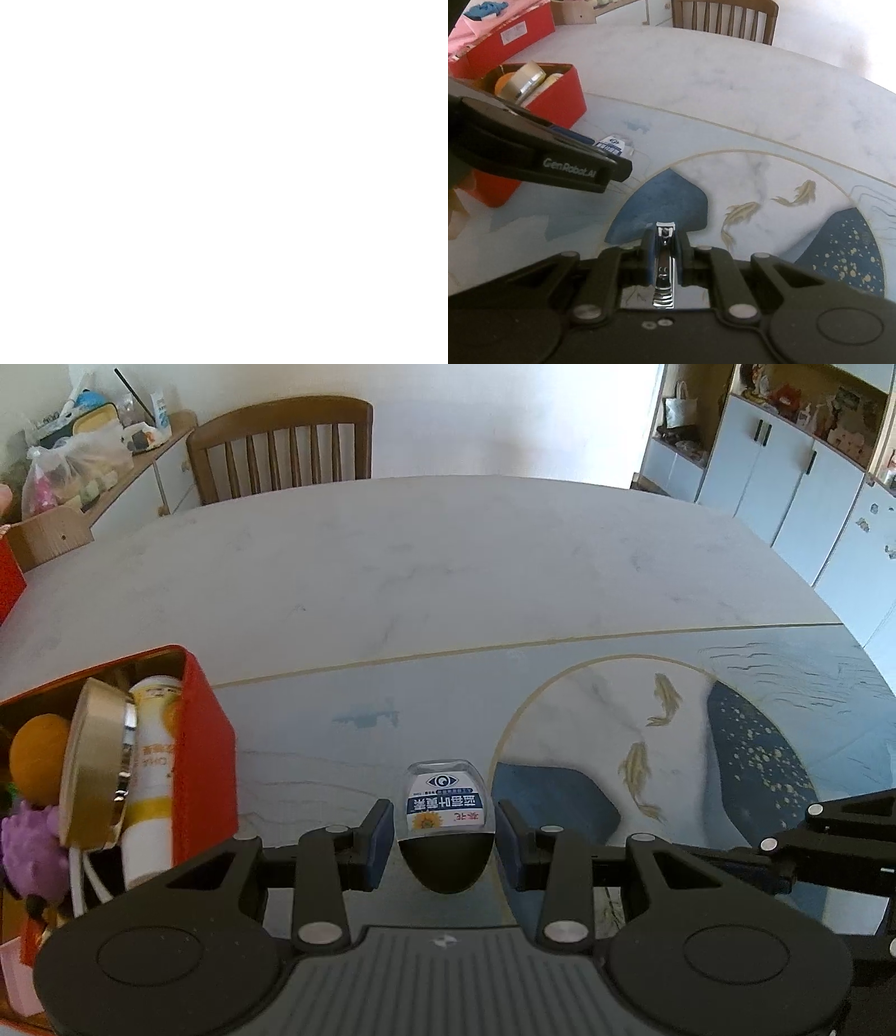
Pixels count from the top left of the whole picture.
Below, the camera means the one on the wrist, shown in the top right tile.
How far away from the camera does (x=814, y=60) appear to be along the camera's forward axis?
1.371 feet

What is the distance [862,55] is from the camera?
2.631ft

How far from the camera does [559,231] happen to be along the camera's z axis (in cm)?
20.7

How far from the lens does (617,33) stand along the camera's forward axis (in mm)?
522

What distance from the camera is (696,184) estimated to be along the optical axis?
0.237 meters

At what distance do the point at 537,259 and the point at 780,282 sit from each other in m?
0.189

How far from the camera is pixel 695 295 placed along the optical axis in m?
0.168

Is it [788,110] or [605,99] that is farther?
[605,99]

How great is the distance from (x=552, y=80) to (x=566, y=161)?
0.740 feet

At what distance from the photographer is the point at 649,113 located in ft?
1.012

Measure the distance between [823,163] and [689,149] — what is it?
0.146 metres

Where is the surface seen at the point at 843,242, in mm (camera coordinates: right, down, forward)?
(148, 54, 188)

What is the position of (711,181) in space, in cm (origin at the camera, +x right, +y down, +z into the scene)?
(3.6, -0.1, 23.8)

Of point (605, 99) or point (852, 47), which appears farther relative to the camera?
point (852, 47)

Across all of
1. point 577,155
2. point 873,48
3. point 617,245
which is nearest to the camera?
point 577,155

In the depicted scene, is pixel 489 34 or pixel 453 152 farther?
pixel 489 34

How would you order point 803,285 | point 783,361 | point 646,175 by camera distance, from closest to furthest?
point 783,361 → point 803,285 → point 646,175

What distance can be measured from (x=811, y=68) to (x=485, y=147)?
488mm

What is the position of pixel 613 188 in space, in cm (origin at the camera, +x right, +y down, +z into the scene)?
(-5.3, 0.6, 23.7)

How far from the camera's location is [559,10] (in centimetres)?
60.0

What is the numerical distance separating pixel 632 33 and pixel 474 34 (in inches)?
13.37

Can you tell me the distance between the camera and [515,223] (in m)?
0.211

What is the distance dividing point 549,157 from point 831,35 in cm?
117.5
